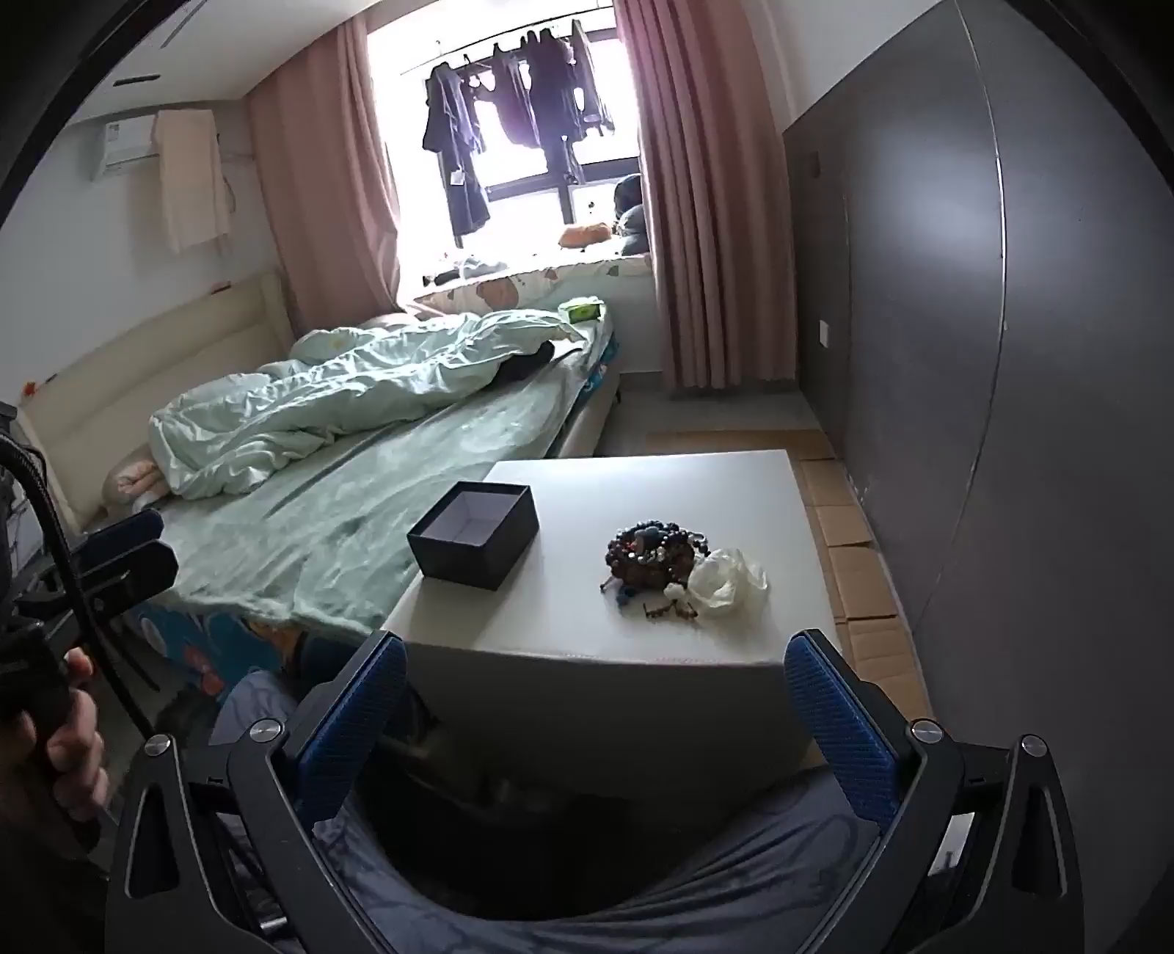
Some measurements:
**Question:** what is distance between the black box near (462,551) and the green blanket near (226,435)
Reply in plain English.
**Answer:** About 116.4 cm.

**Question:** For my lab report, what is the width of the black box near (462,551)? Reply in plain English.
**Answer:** About 13.4 cm.

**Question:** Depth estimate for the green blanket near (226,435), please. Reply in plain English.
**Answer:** 101.6 cm from the camera.

